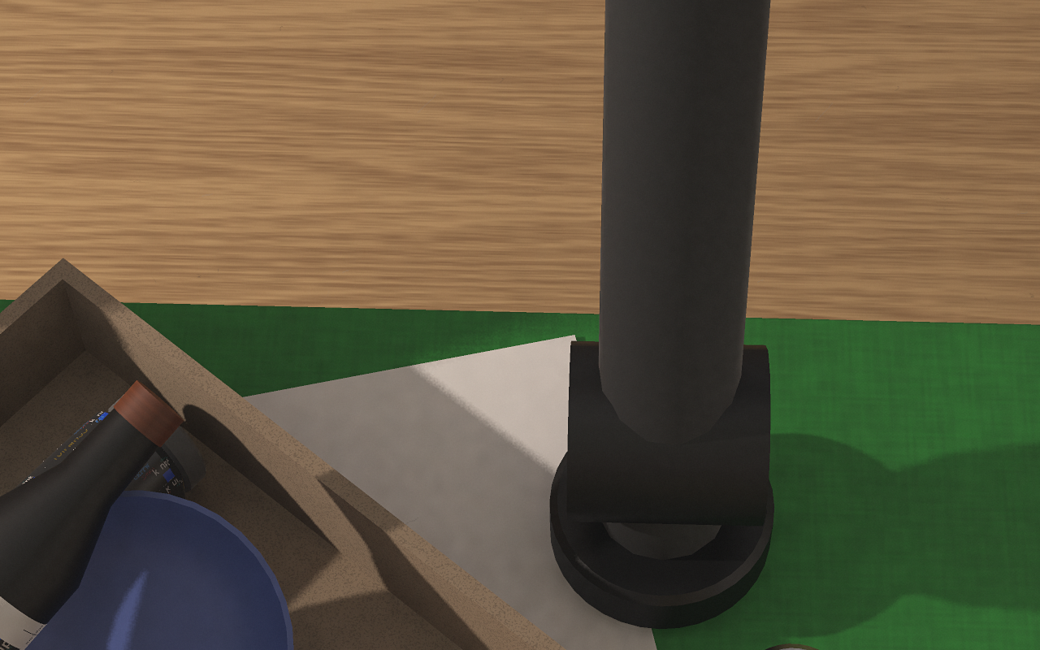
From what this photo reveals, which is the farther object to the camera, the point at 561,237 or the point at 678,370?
the point at 561,237

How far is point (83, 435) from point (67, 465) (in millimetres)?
91

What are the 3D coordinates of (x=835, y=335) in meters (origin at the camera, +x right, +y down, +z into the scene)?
(0.175, 0.006, 1.349)

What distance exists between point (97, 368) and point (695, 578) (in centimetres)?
35.5

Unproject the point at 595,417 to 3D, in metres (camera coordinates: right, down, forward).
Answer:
(0.036, 0.044, 1.153)

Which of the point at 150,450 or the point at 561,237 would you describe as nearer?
the point at 150,450

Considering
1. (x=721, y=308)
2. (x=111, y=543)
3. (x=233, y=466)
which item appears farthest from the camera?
(x=233, y=466)

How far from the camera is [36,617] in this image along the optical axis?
3.766ft

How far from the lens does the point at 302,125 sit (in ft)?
7.208

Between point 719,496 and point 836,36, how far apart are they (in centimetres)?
115.2

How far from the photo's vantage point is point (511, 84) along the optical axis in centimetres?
221.7

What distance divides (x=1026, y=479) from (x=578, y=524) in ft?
0.811

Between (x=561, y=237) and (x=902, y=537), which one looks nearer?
(x=902, y=537)

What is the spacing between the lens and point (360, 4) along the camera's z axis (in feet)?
7.449

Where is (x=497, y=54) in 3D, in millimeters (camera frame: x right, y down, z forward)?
(-21, -248, 2236)

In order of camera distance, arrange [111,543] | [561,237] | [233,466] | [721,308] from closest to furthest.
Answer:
1. [721,308]
2. [111,543]
3. [233,466]
4. [561,237]

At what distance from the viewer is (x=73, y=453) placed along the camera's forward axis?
1.161m

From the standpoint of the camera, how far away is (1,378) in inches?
50.93

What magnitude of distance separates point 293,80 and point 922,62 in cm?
57.5

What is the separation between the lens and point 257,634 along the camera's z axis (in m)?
1.209

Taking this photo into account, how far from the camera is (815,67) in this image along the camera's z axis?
2.221 metres

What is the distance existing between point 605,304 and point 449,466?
0.734ft

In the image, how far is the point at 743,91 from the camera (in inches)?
39.82
